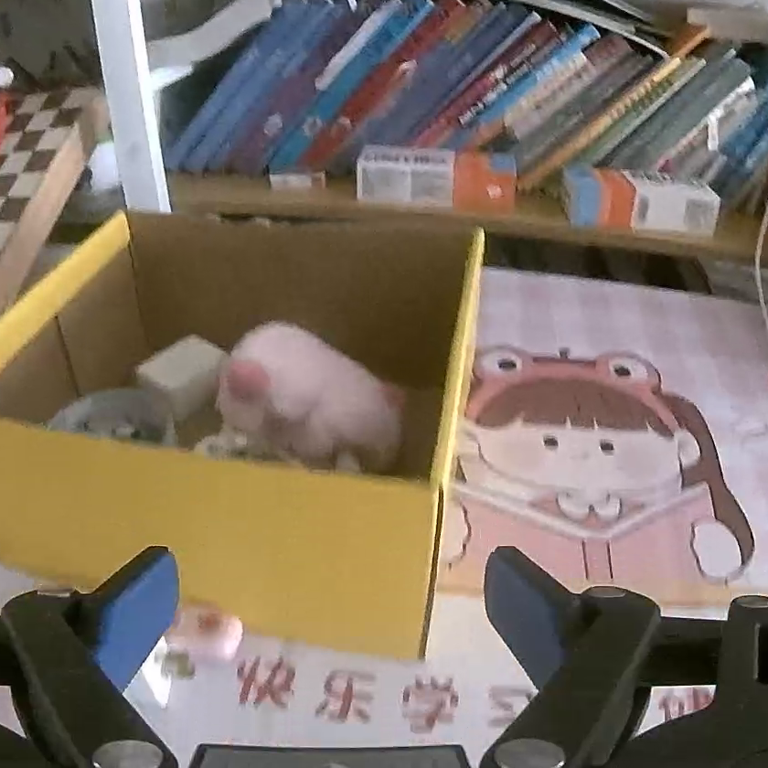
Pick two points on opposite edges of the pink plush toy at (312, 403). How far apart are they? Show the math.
Physical span ≈ 10.2 cm
Endpoints: (229, 359), (398, 449)
Span in the image = sqrt((398 - 229)^2 + (449 - 359)^2) = 191 px
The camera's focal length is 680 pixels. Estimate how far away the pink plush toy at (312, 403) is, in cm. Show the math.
Distance from the camera = focal length * physical span / span in the image = 680 * 10.2 / 191 = 36.3 cm
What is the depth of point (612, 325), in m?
0.509
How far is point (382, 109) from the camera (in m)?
0.604
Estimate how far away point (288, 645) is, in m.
0.307
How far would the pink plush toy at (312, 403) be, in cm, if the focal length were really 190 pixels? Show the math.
Distance from the camera = focal length * physical span / span in the image = 190 * 10.2 / 191 = 10.1 cm
